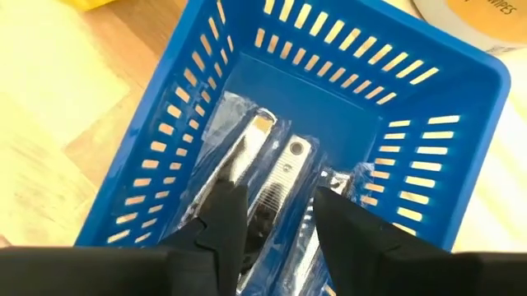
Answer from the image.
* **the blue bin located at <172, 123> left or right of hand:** left
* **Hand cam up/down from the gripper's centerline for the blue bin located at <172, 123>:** up
